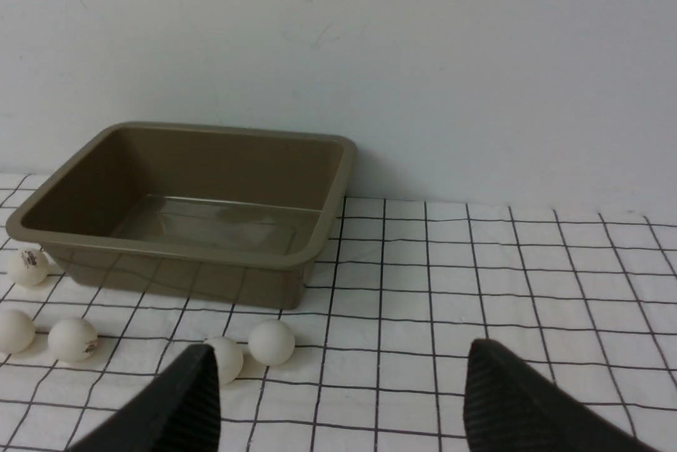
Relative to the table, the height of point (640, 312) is 0 inches.
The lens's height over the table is 16 inches.
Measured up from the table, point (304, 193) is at 1 inch.
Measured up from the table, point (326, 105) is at 5 inches.
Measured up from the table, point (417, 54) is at 7 inches.
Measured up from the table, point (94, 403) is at 0 inches.
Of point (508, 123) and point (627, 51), point (508, 123) is lower.
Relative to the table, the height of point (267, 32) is 8 inches.
